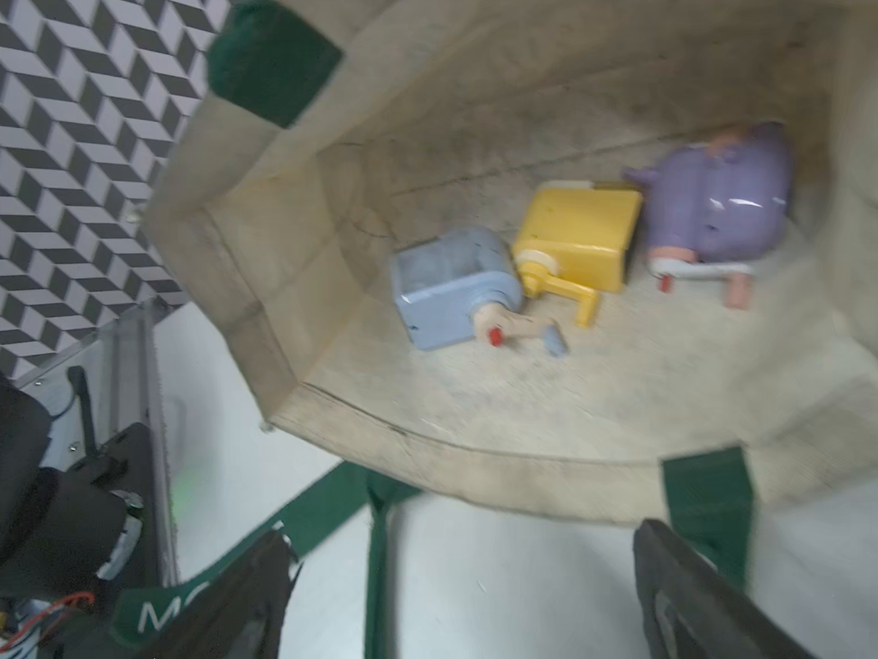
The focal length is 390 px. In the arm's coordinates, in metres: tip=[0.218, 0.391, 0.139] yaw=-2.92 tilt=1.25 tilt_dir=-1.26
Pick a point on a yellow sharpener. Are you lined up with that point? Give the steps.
Yellow sharpener: pixel (580, 237)
Where the gripper would land, going straight down: (493, 629)
Error right in the image ~ 0.083 m
Error up in the image ~ 0.173 m
Image right, in the arm's axes = (cos(yaw), sin(yaw)) = (cos(-2.92), sin(-2.92)) = (-0.976, -0.220)
Image up, in the arm's axes = (-sin(yaw), cos(yaw)) = (0.220, -0.976)
Move = error right * image right + error up * image up = 0.083 * (-0.976, -0.220) + 0.173 * (0.220, -0.976) = (-0.043, -0.187) m
Goal = tip + move = (0.218, 0.391) + (-0.043, -0.187) = (0.175, 0.204) m
Length of the move = sqrt((-0.043)**2 + (-0.187)**2) = 0.192 m
Lined up (within 0.02 m)? 0.192 >= 0.02, so no
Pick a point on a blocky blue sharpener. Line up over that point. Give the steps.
Blocky blue sharpener: pixel (454, 284)
Where the gripper would land, going straight down: (493, 629)
Error right in the image ~ 0.002 m
Error up in the image ~ 0.156 m
Image right, in the arm's axes = (cos(yaw), sin(yaw)) = (cos(-2.92), sin(-2.92)) = (-0.976, -0.220)
Image up, in the arm's axes = (-sin(yaw), cos(yaw)) = (0.220, -0.976)
Move = error right * image right + error up * image up = 0.002 * (-0.976, -0.220) + 0.156 * (0.220, -0.976) = (0.032, -0.153) m
Goal = tip + move = (0.218, 0.391) + (0.032, -0.153) = (0.250, 0.238) m
Length of the move = sqrt(0.032**2 + (-0.153)**2) = 0.156 m
Lined up to begin with (within 0.02 m)? 0.156 >= 0.02, so no
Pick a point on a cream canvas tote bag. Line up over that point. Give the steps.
Cream canvas tote bag: pixel (454, 423)
Where the gripper would land, going straight down: (493, 629)
Error right in the image ~ -0.010 m
Error up in the image ~ 0.095 m
Image right, in the arm's axes = (cos(yaw), sin(yaw)) = (cos(-2.92), sin(-2.92)) = (-0.976, -0.220)
Image up, in the arm's axes = (-sin(yaw), cos(yaw)) = (0.220, -0.976)
Move = error right * image right + error up * image up = -0.010 * (-0.976, -0.220) + 0.095 * (0.220, -0.976) = (0.031, -0.091) m
Goal = tip + move = (0.218, 0.391) + (0.031, -0.091) = (0.249, 0.300) m
Length of the move = sqrt(0.031**2 + (-0.091)**2) = 0.096 m
Lined up to begin with (within 0.02 m)? 0.096 >= 0.02, so no
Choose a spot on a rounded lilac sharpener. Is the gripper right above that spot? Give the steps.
Rounded lilac sharpener: pixel (717, 206)
Where the gripper would land, going straight down: (493, 629)
Error right in the image ~ 0.156 m
Error up in the image ~ 0.168 m
Image right, in the arm's axes = (cos(yaw), sin(yaw)) = (cos(-2.92), sin(-2.92)) = (-0.976, -0.220)
Image up, in the arm's axes = (-sin(yaw), cos(yaw)) = (0.220, -0.976)
Move = error right * image right + error up * image up = 0.156 * (-0.976, -0.220) + 0.168 * (0.220, -0.976) = (-0.115, -0.198) m
Goal = tip + move = (0.218, 0.391) + (-0.115, -0.198) = (0.103, 0.193) m
Length of the move = sqrt((-0.115)**2 + (-0.198)**2) = 0.229 m
Lined up (within 0.02 m)? 0.229 >= 0.02, so no
